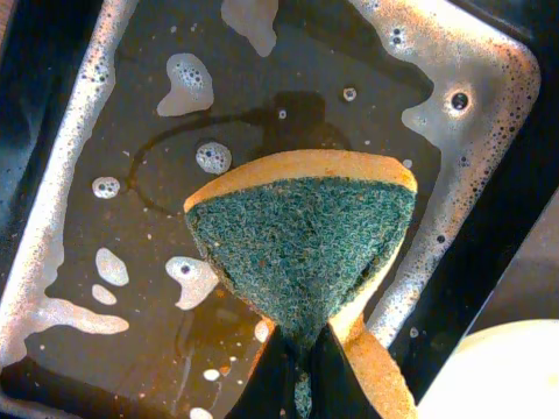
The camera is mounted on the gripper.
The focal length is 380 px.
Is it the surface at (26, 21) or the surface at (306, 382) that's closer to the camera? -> The surface at (306, 382) is closer to the camera.
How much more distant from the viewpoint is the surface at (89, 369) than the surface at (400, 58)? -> Close to 0.038 meters.
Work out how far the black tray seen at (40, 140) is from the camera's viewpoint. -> 0.160 meters.
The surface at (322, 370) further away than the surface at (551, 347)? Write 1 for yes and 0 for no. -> 0
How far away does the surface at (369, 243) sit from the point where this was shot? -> Approximately 0.088 meters.
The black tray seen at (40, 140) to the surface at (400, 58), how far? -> The distance is about 0.151 meters.
